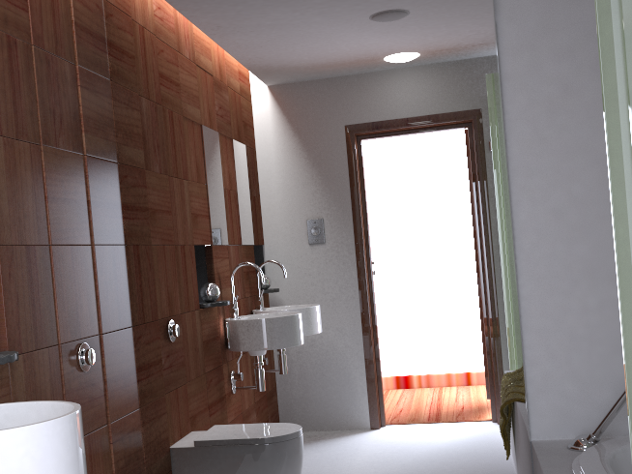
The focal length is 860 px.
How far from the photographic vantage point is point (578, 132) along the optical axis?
304cm

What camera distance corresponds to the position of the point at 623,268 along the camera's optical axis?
1.29m

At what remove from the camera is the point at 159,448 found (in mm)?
3245

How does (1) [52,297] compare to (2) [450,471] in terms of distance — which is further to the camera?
(2) [450,471]

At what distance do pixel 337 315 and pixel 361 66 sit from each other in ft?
2.97

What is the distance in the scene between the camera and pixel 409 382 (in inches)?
122

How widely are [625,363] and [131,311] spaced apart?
2303 mm

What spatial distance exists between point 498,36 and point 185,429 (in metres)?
1.83

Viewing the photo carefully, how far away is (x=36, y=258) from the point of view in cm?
257

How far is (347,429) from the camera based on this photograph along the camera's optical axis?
3130mm

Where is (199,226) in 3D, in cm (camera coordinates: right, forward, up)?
(-44, 323, 4)

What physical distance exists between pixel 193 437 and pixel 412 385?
85 cm

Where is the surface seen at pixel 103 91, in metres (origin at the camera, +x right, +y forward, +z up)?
(-0.80, 3.21, 0.55)

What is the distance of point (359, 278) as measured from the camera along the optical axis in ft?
10.3

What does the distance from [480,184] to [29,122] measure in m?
1.54

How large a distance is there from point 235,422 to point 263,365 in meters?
0.25

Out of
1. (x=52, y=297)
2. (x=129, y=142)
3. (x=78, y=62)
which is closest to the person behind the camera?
(x=52, y=297)

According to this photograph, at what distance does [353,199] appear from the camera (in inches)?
123

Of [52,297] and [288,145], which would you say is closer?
[52,297]

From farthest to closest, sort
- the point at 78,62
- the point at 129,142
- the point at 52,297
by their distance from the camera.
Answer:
the point at 129,142
the point at 78,62
the point at 52,297

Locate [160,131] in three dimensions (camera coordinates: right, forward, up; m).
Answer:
(-0.59, 3.26, 0.40)

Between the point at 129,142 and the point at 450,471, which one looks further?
the point at 129,142

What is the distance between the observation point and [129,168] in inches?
129
